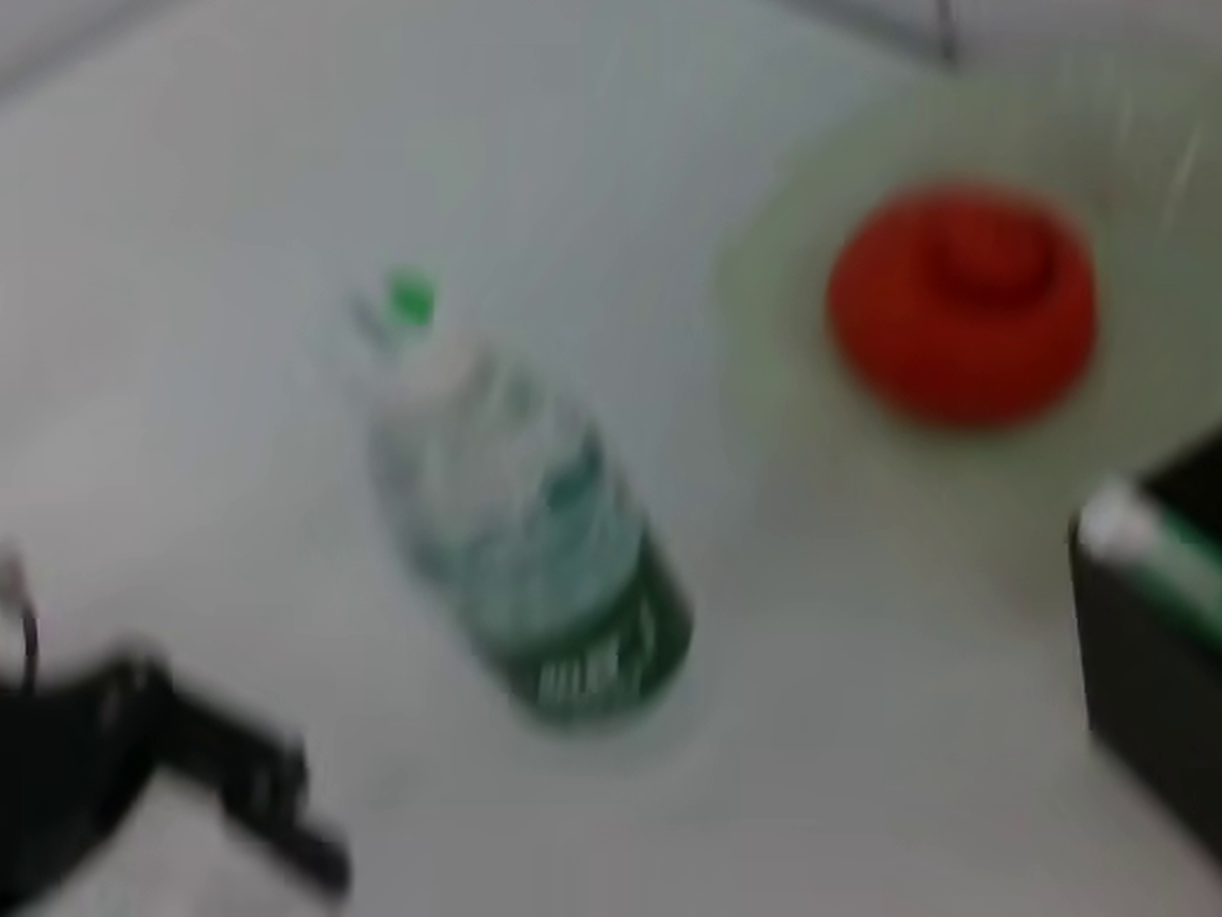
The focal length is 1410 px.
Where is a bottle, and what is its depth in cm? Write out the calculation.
Position in the image: (511, 509)
Edges: (404, 554), (602, 443)
Span in the image = sqrt((602 - 404)**2 + (554 - 443)**2) = 227 px
Actual span ~ 5.3 cm
Depth = focal length * actual span / span in the image = 1410 * 5.3 / 227 = 32.9 cm
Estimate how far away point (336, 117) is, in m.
0.67
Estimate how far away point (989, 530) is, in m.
0.43
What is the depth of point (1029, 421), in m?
0.45
